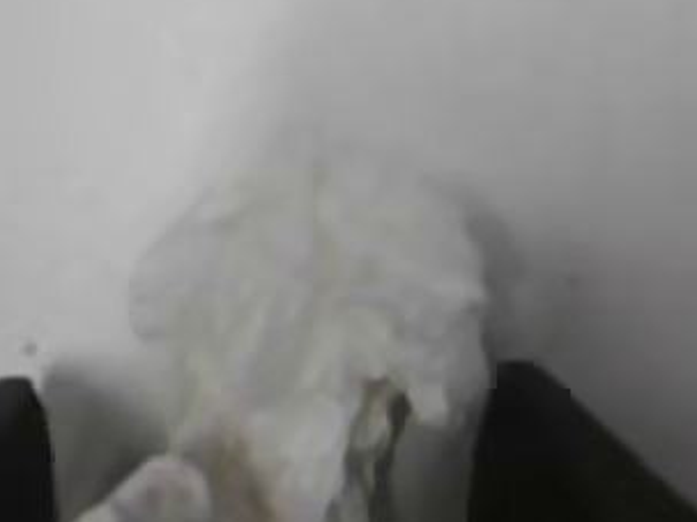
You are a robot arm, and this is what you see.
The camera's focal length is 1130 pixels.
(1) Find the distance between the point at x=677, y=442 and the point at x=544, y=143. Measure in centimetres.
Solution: 3.3
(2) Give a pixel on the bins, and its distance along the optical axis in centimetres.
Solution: Not in view
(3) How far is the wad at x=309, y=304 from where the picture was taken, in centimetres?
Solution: 10.9
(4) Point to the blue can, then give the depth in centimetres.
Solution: Not in frame
